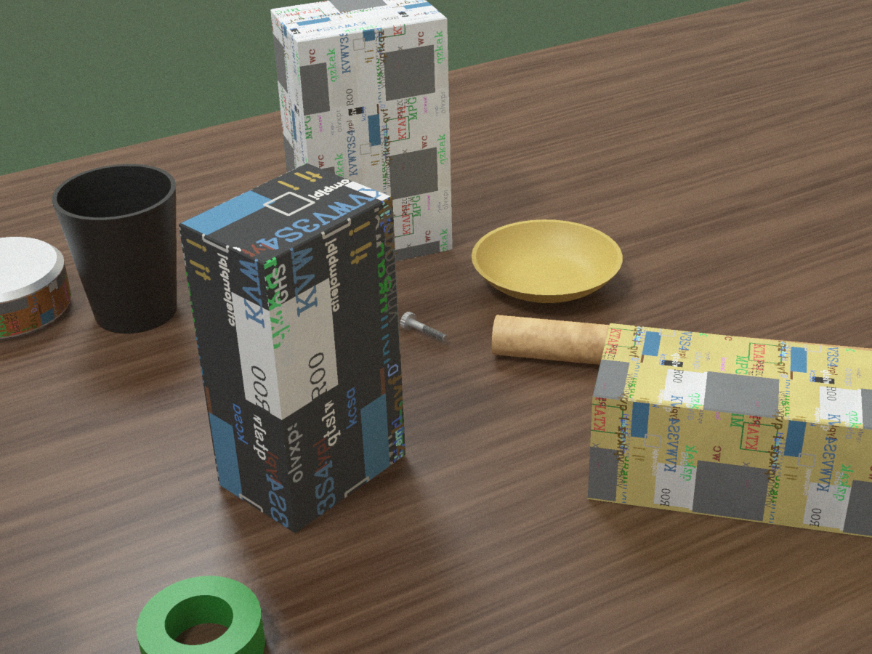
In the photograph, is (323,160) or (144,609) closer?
(144,609)

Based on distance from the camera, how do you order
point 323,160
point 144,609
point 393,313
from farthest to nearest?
point 323,160
point 393,313
point 144,609

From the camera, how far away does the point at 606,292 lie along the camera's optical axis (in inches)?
34.38

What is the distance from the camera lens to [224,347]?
25.41 inches

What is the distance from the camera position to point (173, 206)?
81.9cm

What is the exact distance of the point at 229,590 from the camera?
62.0 cm

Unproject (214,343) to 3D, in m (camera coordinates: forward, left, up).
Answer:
(0.651, 0.112, -0.008)

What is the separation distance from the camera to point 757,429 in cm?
64.5

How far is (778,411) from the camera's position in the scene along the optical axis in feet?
2.107

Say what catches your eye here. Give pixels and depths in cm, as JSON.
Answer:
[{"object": "cup", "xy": [123, 245], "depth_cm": 80.1}, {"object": "box", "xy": [298, 340], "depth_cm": 62.6}]

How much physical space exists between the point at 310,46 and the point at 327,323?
0.245 metres

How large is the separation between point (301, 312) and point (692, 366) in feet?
0.686

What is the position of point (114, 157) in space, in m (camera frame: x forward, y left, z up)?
(1.072, 0.267, 0.141)

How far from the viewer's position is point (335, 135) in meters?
0.847

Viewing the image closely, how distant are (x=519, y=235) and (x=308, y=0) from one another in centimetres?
337.7

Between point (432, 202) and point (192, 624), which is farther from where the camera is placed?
point (432, 202)

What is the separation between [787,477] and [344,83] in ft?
1.232

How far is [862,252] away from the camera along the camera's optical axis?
0.909 metres
